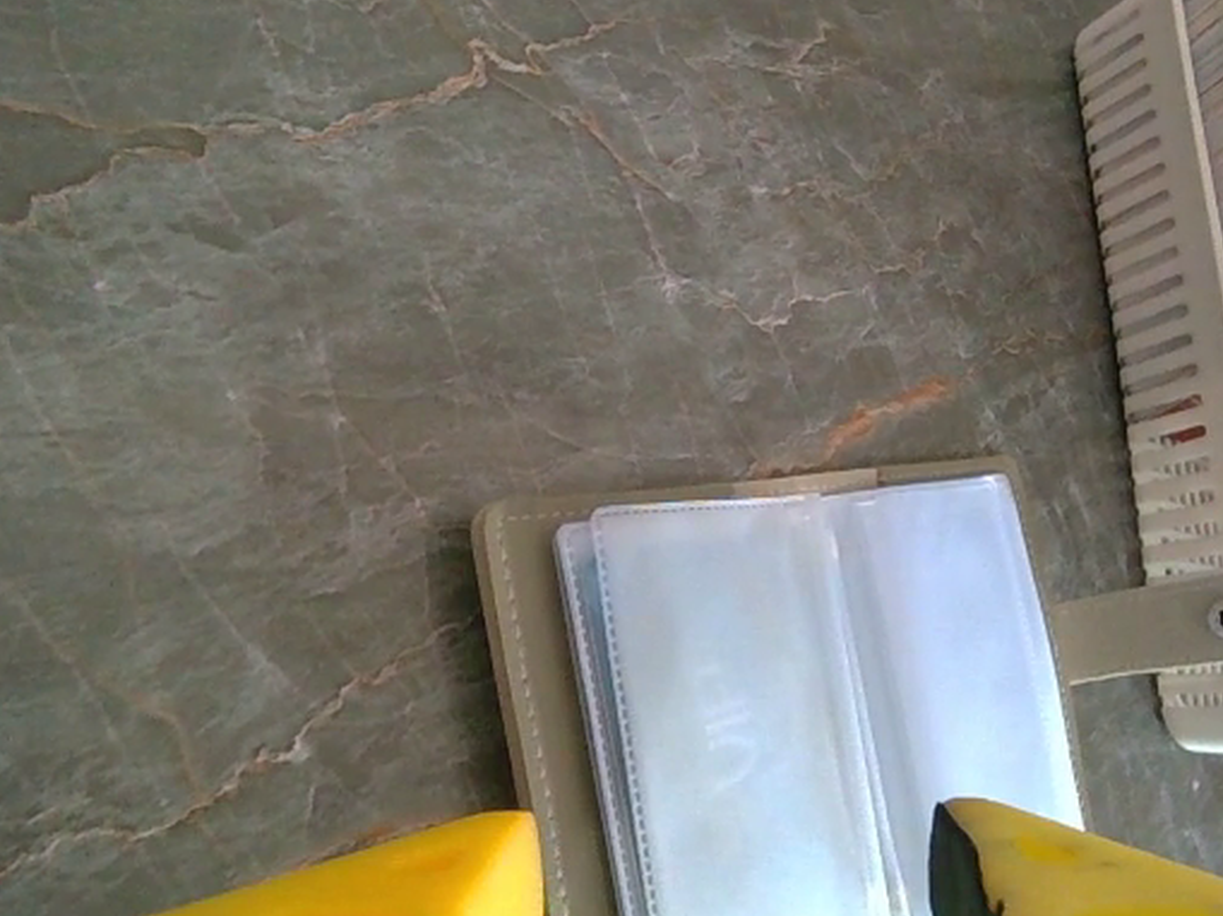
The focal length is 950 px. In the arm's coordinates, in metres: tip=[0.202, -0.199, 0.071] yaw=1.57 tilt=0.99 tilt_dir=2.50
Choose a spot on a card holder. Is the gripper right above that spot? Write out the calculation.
Card holder: at (806, 717)
Where the gripper would land: (452, 829)
Gap right in the image ≈ 0.064 m
Gap up in the image ≈ 0.018 m
Image right, in the arm's axes = (cos(yaw), sin(yaw)) = (cos(1.57), sin(1.57)) = (0.001, 1.000)
Image up, in the arm's axes = (-sin(yaw), cos(yaw)) = (-1.000, 0.001)
Move = gap right * image right + gap up * image up = 0.064 * (0.001, 1.000) + 0.018 * (-1.000, 0.001) = (-0.018, 0.064) m
Goal = tip + move = (0.202, -0.199) + (-0.018, 0.064) = (0.184, -0.135) m
Distance to move = sqrt((-0.018)^2 + 0.064^2) = 0.066 m
Lined up (within 0.02 m)? 0.066 >= 0.02, so no
